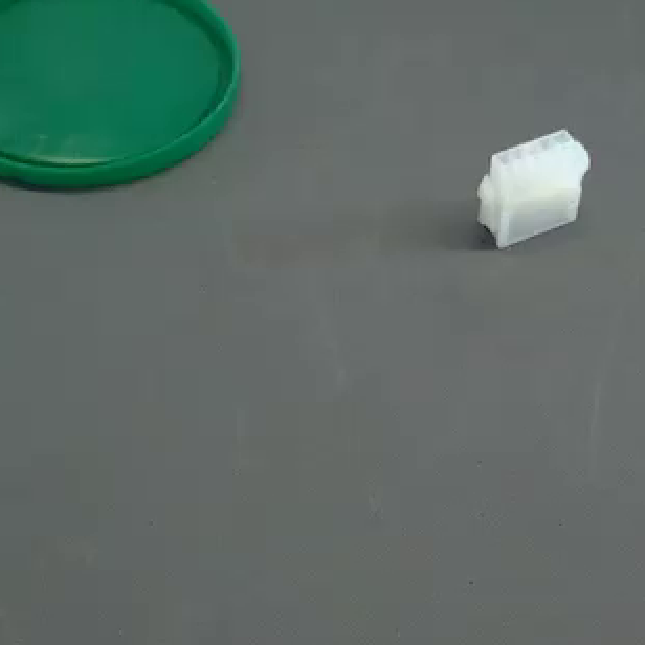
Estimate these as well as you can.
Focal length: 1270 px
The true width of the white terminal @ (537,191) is 3.1 cm.
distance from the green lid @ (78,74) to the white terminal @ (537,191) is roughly 13.8 cm
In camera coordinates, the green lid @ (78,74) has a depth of 36.6 cm.
